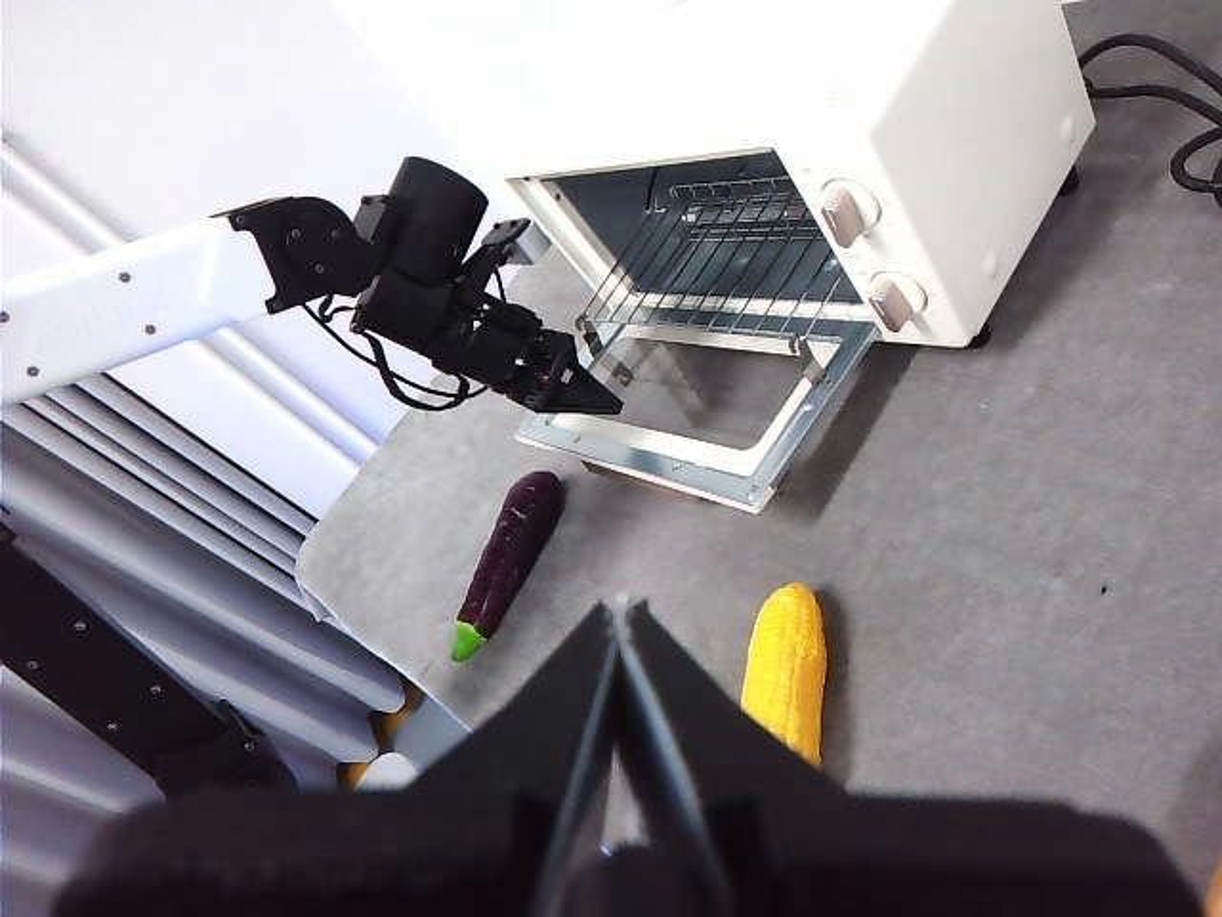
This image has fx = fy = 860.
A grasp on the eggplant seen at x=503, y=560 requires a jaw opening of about 4.0cm.
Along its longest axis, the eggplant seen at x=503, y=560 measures 16.6cm.
